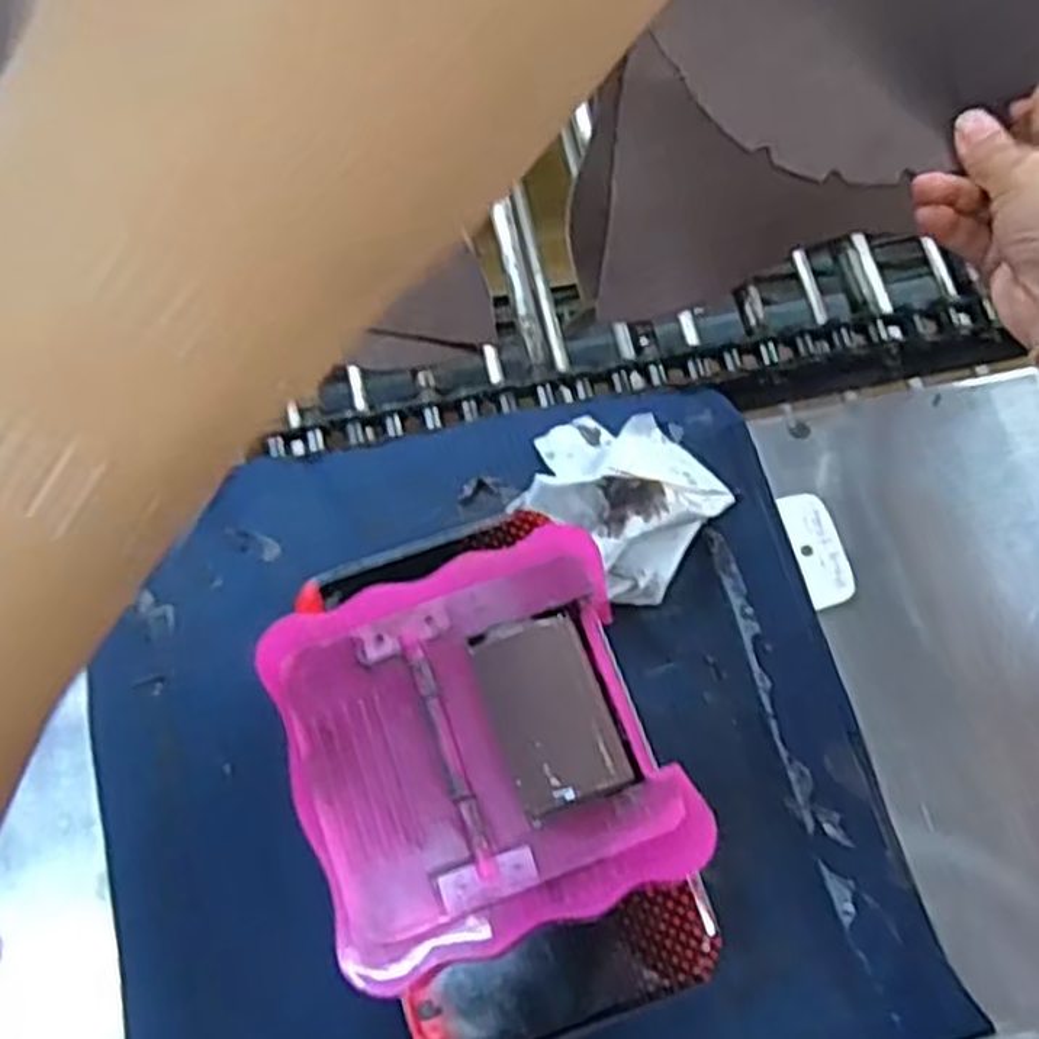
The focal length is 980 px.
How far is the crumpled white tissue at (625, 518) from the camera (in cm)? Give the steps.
Endpoints: (536, 438), (681, 563)
Real size ≈ 8.1 cm
Size in the image = sqrt((681 - 536)^2 + (563 - 438)^2) = 191 px
Depth = focal length * real size / size in the image = 980 * 8.1 / 191 = 41.6 cm
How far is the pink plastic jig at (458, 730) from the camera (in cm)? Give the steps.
Endpoints: (312, 581), (461, 962)
Real size ≈ 11.7 cm
Size in the image = sqrt((461 - 312)^2 + (962 - 581)^2) = 409 px
Depth = focal length * real size / size in the image = 980 * 11.7 / 409 = 28.0 cm
